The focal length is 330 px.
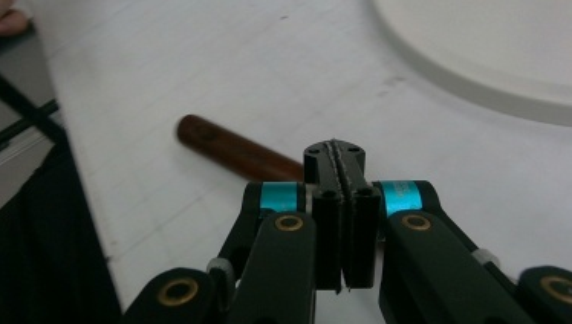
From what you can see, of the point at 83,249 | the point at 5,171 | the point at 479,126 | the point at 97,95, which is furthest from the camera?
the point at 5,171

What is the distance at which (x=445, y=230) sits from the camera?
0.065 metres

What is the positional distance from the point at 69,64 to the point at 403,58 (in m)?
0.243

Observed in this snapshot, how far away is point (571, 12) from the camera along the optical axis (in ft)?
0.468

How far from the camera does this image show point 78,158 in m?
0.202

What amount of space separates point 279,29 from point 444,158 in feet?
0.424

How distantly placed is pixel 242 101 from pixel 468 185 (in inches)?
4.75

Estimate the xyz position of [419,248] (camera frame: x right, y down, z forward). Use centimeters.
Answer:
(2.5, 1.6, 6.1)

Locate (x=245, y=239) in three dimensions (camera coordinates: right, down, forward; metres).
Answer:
(-0.009, 0.017, 0.075)

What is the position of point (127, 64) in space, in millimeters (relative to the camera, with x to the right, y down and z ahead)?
(-111, -68, 235)

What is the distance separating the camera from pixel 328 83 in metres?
0.176

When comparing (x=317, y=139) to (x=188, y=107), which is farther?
(x=188, y=107)

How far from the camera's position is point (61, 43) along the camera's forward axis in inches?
10.86

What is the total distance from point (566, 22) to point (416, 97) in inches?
2.76

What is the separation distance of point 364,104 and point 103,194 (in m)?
0.147

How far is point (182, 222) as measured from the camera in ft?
0.525

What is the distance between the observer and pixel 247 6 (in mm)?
230

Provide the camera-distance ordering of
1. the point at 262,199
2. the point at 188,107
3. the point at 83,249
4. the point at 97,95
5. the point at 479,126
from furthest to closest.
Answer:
the point at 83,249 → the point at 97,95 → the point at 188,107 → the point at 479,126 → the point at 262,199

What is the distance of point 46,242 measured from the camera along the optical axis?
276 millimetres

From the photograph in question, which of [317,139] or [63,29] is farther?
[63,29]

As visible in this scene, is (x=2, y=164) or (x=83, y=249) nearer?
(x=83, y=249)

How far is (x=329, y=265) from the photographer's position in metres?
0.078

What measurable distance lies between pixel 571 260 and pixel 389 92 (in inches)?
3.85
